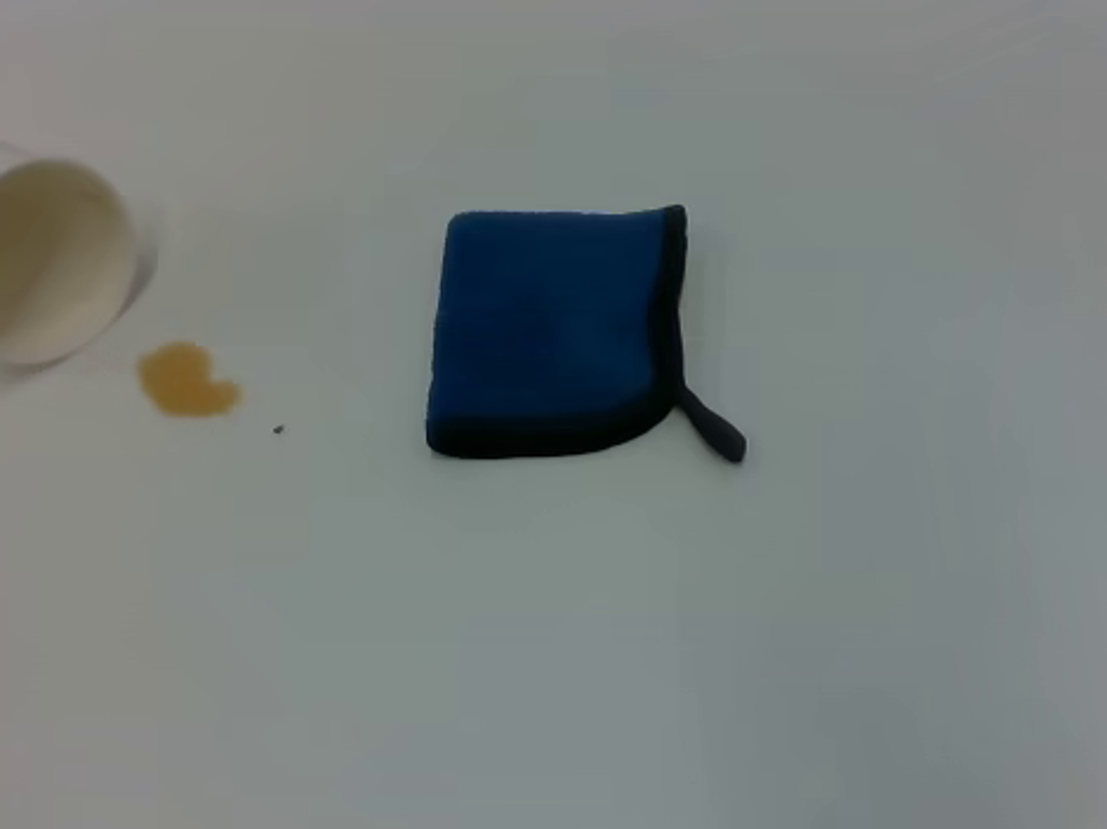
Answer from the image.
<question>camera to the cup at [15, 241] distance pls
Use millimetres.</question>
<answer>618 millimetres</answer>
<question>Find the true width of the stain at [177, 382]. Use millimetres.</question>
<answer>31 millimetres</answer>
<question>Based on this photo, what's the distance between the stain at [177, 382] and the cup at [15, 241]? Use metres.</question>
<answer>0.091 metres</answer>
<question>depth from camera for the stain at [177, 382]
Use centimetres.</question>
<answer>61.9 centimetres</answer>
